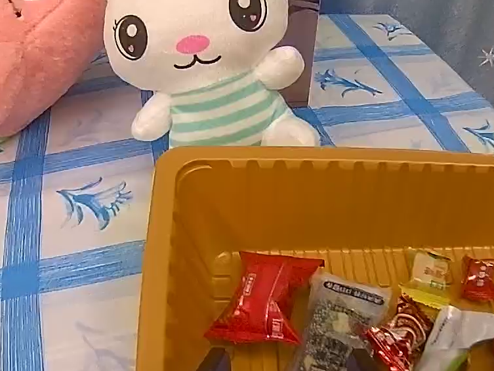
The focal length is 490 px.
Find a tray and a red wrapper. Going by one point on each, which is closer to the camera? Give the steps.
Tray: pixel (356, 208), depth: about 29.9 cm
Red wrapper: pixel (258, 312), depth: about 25.4 cm
Compare the depths: 25.4 < 29.9
Closer to the camera: red wrapper
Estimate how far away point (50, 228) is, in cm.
31.4
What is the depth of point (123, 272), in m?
0.298
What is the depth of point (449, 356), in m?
0.250
